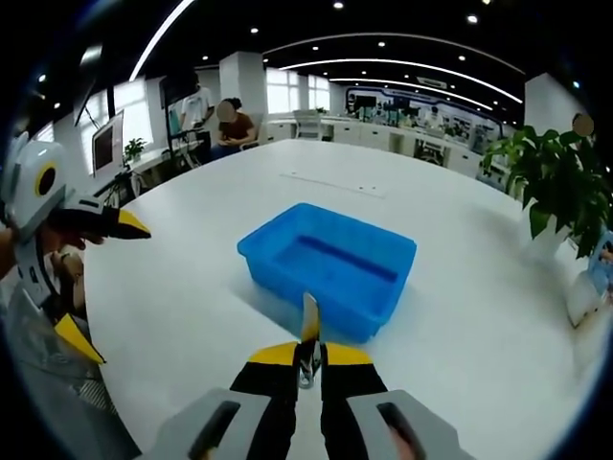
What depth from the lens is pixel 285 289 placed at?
20.2cm

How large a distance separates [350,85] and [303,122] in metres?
3.78

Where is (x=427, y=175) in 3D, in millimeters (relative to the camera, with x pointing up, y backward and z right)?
(230, -585, 407)

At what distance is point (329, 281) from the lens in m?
0.24

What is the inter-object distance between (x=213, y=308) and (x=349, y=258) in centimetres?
18.1

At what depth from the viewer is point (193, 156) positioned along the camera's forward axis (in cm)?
184.9

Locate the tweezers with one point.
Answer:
(308, 325)

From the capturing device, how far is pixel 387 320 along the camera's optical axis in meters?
0.14

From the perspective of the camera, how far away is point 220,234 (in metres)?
0.32

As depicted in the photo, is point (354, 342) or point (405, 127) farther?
point (405, 127)

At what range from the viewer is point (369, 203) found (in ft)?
1.32

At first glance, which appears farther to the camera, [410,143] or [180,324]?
[410,143]

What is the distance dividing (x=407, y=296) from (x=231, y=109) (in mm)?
2215

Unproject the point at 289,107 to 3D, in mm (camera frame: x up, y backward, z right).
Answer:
(3522, -4430, -515)

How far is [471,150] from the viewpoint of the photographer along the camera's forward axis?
176.9 centimetres

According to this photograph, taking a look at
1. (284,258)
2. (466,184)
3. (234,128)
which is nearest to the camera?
(284,258)

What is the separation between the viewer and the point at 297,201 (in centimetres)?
41.0

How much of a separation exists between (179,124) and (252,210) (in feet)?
5.85

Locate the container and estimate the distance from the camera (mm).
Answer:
[330,262], 261 mm
